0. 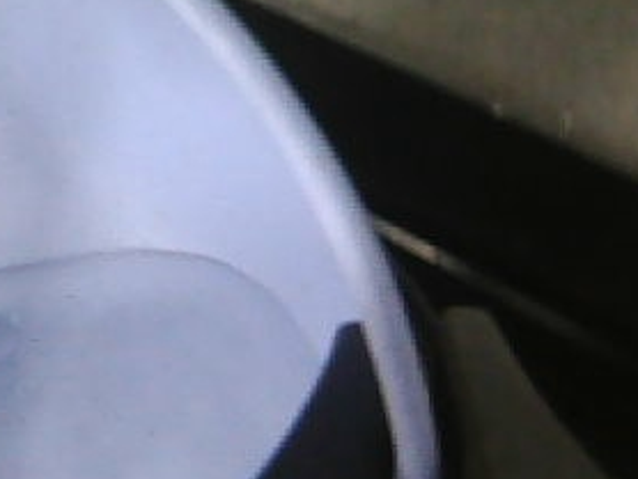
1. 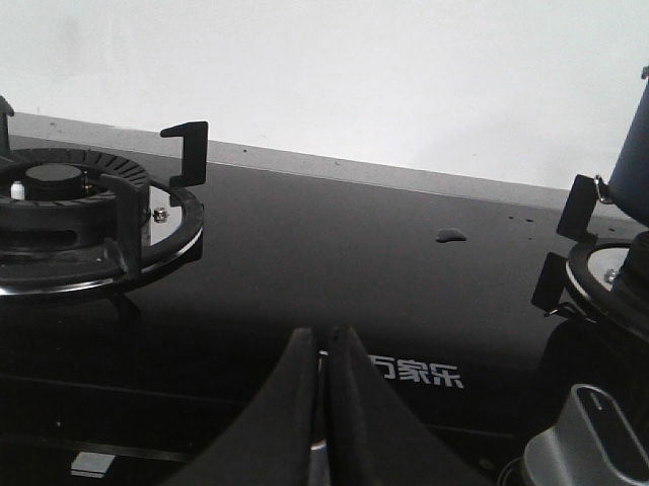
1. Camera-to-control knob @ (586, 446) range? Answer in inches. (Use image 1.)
6.4
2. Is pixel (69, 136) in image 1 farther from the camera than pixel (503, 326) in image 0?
yep
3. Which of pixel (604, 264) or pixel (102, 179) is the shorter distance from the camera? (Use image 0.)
pixel (102, 179)
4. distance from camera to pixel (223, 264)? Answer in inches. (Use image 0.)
5.8
